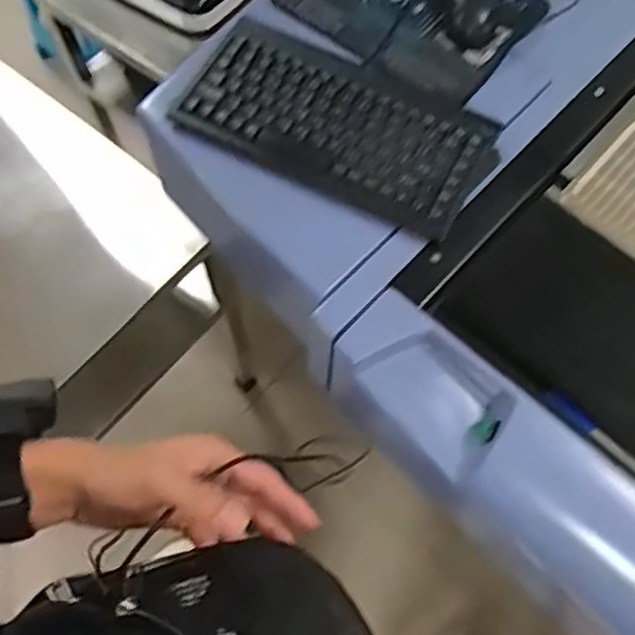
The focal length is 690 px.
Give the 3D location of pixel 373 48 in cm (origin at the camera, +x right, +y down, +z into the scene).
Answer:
(6.1, -29.1, 73.2)

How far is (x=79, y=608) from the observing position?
39.8 centimetres

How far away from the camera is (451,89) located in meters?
0.703

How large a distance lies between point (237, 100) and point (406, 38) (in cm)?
20.9

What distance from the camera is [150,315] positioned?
94.7 cm

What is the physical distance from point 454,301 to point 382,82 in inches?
9.37

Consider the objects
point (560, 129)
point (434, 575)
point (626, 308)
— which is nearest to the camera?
point (626, 308)

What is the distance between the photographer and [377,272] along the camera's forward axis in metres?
0.622

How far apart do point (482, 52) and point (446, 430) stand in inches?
16.15

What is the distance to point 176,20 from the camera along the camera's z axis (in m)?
1.134

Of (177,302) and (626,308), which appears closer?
(626,308)

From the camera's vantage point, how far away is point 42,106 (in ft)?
3.511

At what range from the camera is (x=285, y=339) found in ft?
4.874

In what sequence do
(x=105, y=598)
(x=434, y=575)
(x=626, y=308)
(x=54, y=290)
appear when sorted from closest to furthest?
(x=105, y=598) → (x=626, y=308) → (x=54, y=290) → (x=434, y=575)

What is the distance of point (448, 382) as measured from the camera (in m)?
0.611

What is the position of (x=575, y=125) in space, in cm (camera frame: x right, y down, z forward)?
(26.8, -20.0, 69.9)

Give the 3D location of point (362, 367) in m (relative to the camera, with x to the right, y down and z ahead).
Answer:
(0.039, 0.044, 0.602)

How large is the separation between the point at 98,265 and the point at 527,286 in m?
0.583

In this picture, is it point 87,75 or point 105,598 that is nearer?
point 105,598

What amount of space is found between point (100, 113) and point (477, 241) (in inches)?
37.57

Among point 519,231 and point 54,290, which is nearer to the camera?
point 519,231

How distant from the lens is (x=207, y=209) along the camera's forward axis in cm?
87.7

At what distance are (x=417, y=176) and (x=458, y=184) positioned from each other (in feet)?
0.128
